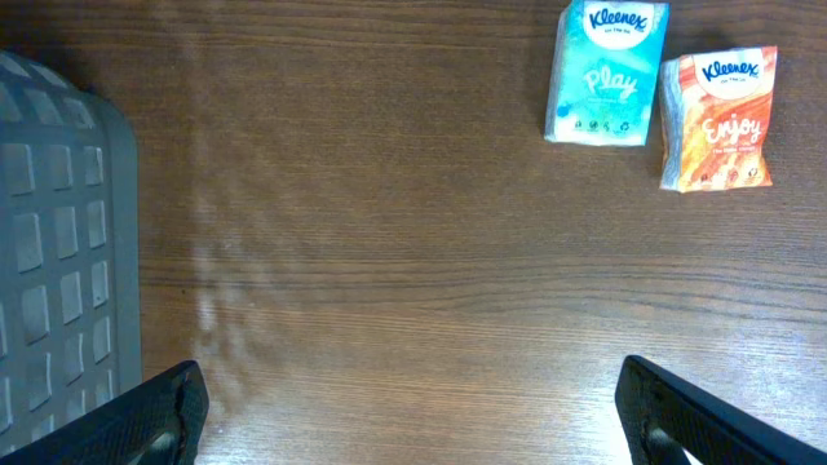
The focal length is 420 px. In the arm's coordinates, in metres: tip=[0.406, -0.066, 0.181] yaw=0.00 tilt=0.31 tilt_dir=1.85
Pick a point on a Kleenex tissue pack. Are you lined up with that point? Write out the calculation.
Kleenex tissue pack: at (610, 31)
Going straight down, the gripper lands at: (438, 238)
Error right in the picture ≈ 0.093 m
Error up in the picture ≈ 0.122 m
Picture right, in the arm's axes = (cos(yaw), sin(yaw)) = (cos(0.00), sin(0.00)) = (1.000, 0.000)
Picture up, in the arm's axes = (-sin(yaw), cos(yaw)) = (0.000, 1.000)
Move = error right · picture right + error up · picture up = 0.093 · (1.000, 0.000) + 0.122 · (0.000, 1.000) = (0.093, 0.122) m
Target = tip + move = (0.406, -0.066) + (0.093, 0.122) = (0.499, 0.056) m
Length of the move = √(0.093² + 0.122²) = 0.153 m
Lined up (within 0.02 m)? 0.153 ≥ 0.02, so no
